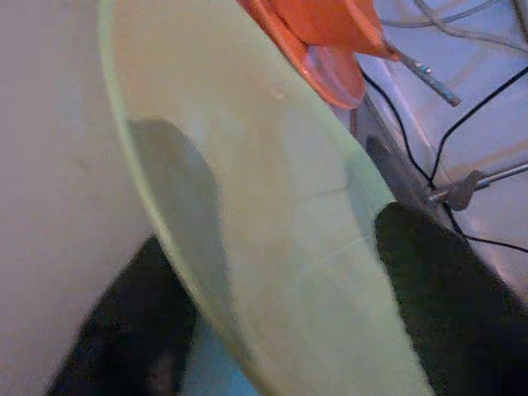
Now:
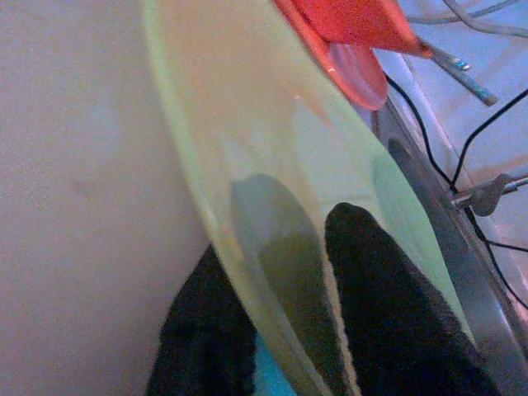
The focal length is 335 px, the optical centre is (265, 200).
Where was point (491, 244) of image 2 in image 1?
[468, 239]
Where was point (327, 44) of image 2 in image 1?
[306, 47]
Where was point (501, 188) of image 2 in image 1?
[474, 184]
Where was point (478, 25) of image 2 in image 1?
[449, 30]
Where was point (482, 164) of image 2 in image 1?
[459, 161]
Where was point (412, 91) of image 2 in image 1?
[391, 91]
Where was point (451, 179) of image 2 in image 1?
[429, 175]
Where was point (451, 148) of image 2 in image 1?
[429, 145]
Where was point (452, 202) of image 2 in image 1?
[430, 198]
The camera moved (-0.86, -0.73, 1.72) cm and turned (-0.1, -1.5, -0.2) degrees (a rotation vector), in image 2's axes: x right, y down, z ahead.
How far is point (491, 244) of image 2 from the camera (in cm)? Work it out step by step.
Match in image 1: (468, 239)
Lens distortion: small
Corrected for the turn = (468, 239) rotated by (0.1, 1.5, 0.2) degrees = (480, 240)
Disparity in x = 480 - 491 = -11 px
Pixels from centre = 480 - 265 = 215 px
Depth = (focal length · move right - pixels from centre · move ahead) / disparity = (335 · (-0.86) - 215 · 1.72) / (-11) = (-288.1 - 369.8) / (-11) = -657.9 / (-11) = 59.8 cm
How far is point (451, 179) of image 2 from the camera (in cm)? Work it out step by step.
Match in image 1: (429, 175)
Lens distortion: small
Corrected for the turn = (429, 175) rotated by (0.1, 1.5, 0.2) degrees = (440, 175)
Disparity in x = 440 - 451 = -11 px
Pixels from centre = 440 - 265 = 175 px
Depth = (focal length · move right - pixels from centre · move ahead) / disparity = (335 · (-0.86) - 175 · 1.72) / (-11) = (-288.1 - 301) / (-11) = -589.1 / (-11) = 53.6 cm
